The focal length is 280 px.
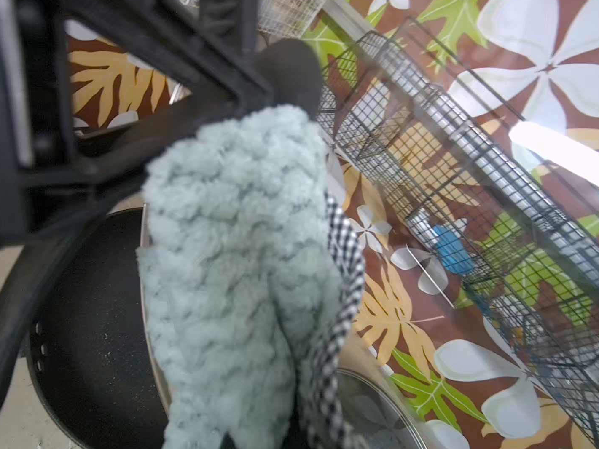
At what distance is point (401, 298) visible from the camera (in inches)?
24.33

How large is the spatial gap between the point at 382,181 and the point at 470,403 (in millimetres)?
437

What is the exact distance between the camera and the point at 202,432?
0.083 meters

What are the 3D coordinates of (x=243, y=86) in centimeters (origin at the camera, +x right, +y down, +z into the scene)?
(-1.8, -3.9, 8.6)

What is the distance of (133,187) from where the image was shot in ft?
0.222

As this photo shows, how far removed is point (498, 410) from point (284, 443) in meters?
0.684

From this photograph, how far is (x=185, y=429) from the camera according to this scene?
84 millimetres

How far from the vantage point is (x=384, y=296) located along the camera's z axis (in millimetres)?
636

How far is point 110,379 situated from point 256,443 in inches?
14.45

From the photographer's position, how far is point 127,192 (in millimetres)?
66

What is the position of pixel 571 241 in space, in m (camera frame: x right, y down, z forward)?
(0.358, 0.022, 0.437)

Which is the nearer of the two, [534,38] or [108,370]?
[108,370]

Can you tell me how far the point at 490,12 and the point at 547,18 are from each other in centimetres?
6.4

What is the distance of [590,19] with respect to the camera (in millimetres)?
404

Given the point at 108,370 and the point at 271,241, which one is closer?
the point at 271,241

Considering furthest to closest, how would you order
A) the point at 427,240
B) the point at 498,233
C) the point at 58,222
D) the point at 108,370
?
the point at 498,233, the point at 427,240, the point at 108,370, the point at 58,222

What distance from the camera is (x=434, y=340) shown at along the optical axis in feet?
1.979

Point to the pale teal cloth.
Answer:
[237, 265]
